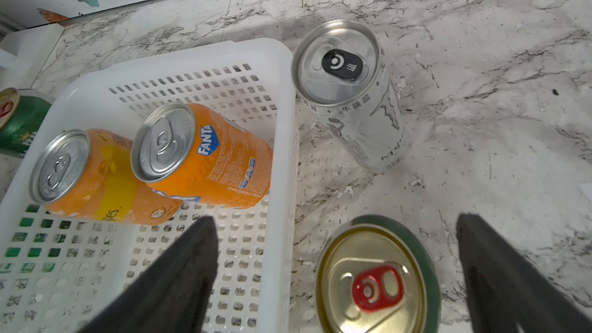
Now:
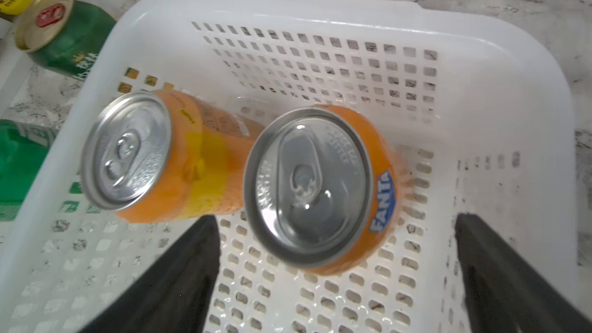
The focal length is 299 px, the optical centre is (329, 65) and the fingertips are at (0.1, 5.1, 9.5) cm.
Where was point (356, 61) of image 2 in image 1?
[215, 84]
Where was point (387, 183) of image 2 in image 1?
[209, 130]
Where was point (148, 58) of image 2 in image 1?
[80, 119]
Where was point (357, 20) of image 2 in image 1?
[202, 58]
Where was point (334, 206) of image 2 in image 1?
[177, 146]
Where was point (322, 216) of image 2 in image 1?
[171, 154]
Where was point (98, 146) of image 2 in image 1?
[43, 168]
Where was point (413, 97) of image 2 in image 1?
[259, 99]
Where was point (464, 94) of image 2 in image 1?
[280, 84]
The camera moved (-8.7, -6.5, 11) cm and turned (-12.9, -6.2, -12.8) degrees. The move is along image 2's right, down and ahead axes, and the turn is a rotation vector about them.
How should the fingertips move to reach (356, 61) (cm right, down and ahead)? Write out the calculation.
In image 1: (215, 84)
Lens distortion: small
With the camera's turn undone = (215, 84) rotated by (12.9, 6.2, 12.8) degrees = (255, -5)
Shift in x = 255 - 356 = -101 px
Pixels from centre = 255 - 329 = -74 px
Depth = (focal length * move right - pixels from centre * move ahead) / shift = (299 * (-8.7) - (-74) * 11) / (-101) = (-2601.3 - (-814)) / (-101) = -1787.3 / (-101) = 17.7 cm
Right of the camera = (x - centre x) * depth / focal length = (356 - 329) * 17.7 / 299 = 1.6 cm
Down from the camera = (y - centre y) * depth / focal length = (61 - 65) * 17.7 / 299 = -0.2 cm
Offset = (right, down, depth) - fingertips = (1.6, -0.2, 17.7) - (0.1, 5.1, 9.5) = (1.5, -5.3, 8.2) cm
Between the fingers? no
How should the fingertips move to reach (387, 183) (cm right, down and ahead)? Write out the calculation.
In image 1: (209, 130)
Lens distortion: small
With the camera's turn undone = (209, 130) rotated by (12.9, 6.2, 12.8) degrees = (243, 38)
Shift in y = 38 - 183 = -145 px
Pixels from centre = 38 - 65 = -27 px
Depth = (focal length * move down - pixels from centre * move ahead) / shift = (299 * (-6.5) - (-27) * 11) / (-145) = (-1943.5 - (-297)) / (-145) = -1646.5 / (-145) = 11.4 cm
Right of the camera: about 2.2 cm
Down from the camera: about 4.2 cm
Offset = (right, down, depth) - fingertips = (2.2, 4.2, 11.4) - (0.1, 5.1, 9.5) = (2.1, -0.9, 1.9) cm
Between the fingers? no
